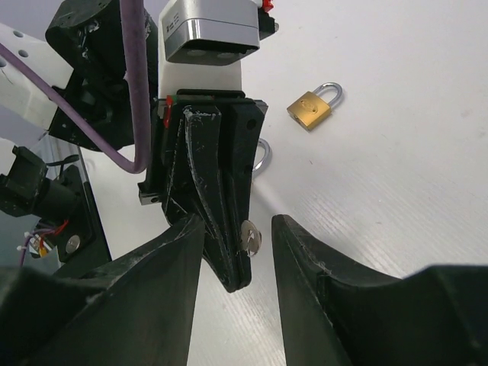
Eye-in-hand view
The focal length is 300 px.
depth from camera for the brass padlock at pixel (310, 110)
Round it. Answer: 39 centimeters
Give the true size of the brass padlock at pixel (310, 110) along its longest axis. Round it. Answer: 8 centimeters
